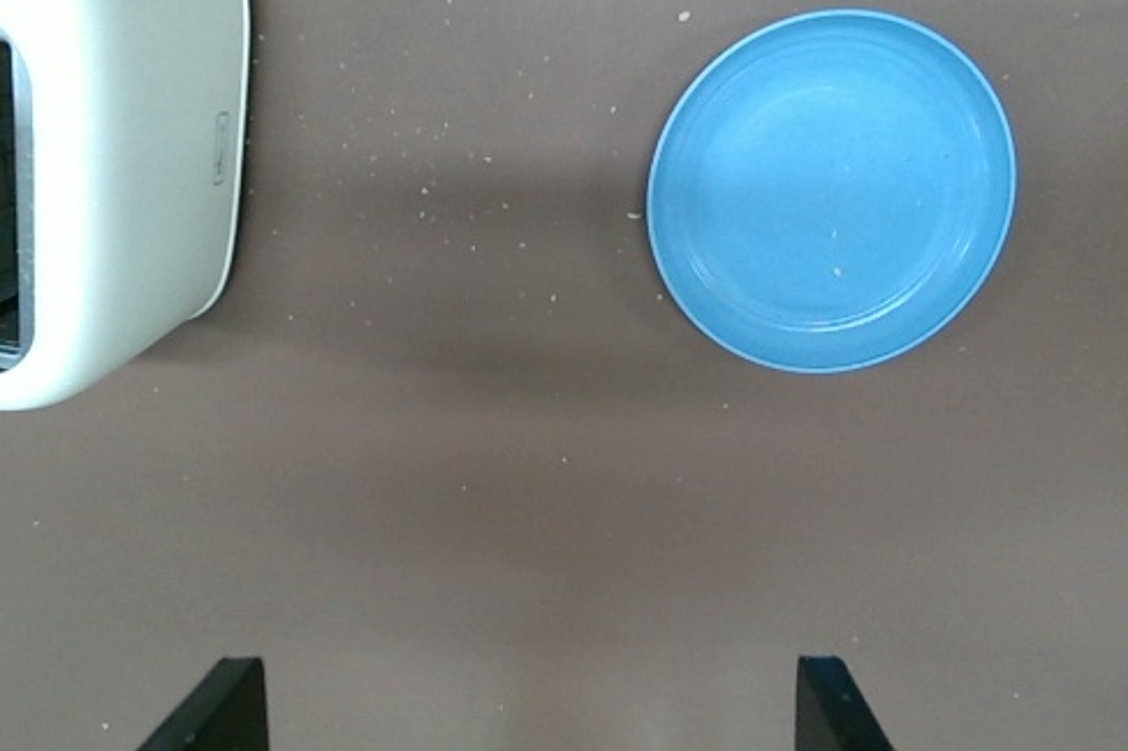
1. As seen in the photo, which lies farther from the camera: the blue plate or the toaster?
The blue plate is further.
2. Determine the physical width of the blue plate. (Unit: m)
Roughly 0.197 m.
